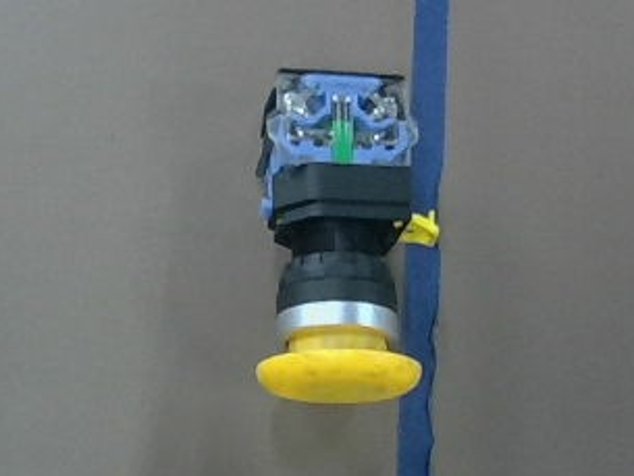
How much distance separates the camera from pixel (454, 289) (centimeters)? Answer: Pixel (454, 289) has a depth from the camera of 26.1 centimeters.
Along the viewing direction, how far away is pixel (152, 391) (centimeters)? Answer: Pixel (152, 391) lies at roughly 23.9 centimeters from the camera.
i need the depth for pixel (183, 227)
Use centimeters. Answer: Pixel (183, 227) has a depth from the camera of 25.3 centimeters.
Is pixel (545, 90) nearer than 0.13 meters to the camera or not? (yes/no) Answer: no
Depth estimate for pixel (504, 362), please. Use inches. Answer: From the viewpoint of this photo, pixel (504, 362) is 10.1 inches away.
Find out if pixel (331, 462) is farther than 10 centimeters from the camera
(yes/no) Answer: yes
